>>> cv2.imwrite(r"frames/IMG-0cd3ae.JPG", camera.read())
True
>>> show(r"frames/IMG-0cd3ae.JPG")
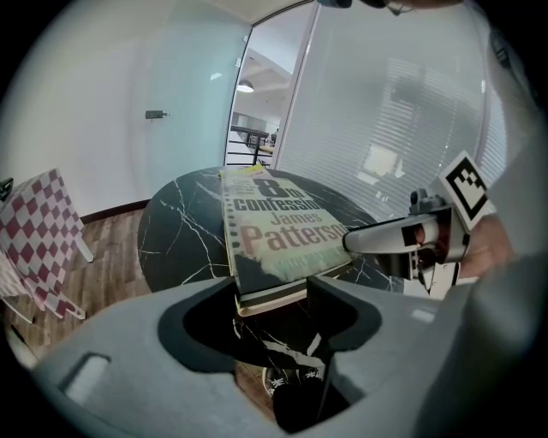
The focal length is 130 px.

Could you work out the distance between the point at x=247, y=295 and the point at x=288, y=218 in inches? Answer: Around 4.1 inches, point to point.
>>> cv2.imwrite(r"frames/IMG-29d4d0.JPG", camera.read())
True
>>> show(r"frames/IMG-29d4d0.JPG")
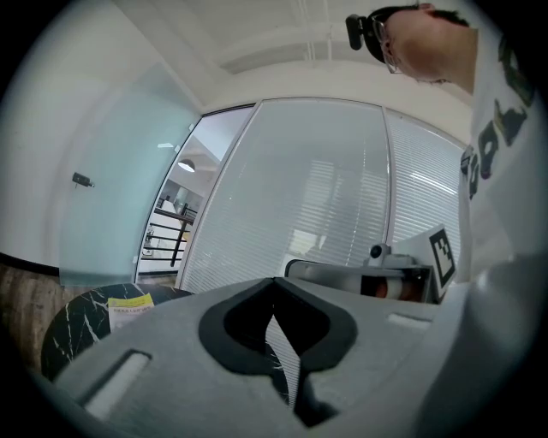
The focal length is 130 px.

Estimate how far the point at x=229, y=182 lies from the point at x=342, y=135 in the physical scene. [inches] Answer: ~29.9 inches
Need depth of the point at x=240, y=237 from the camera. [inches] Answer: Depth: 26.8 inches.
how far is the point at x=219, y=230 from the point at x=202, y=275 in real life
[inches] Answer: It's about 11.9 inches.
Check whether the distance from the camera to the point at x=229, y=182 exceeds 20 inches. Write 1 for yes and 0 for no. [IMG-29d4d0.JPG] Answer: 1
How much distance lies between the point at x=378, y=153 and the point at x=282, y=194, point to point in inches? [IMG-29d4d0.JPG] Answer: roughly 22.5 inches
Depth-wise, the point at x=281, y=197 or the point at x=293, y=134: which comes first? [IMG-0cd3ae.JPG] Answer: The point at x=281, y=197 sits closer.
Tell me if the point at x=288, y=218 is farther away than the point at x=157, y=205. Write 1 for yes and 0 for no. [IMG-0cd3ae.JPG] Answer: 0
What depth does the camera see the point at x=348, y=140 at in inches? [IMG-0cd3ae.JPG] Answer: 21.5 inches, roughly.
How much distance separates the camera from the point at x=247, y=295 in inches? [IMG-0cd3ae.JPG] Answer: 3.2 inches or so.
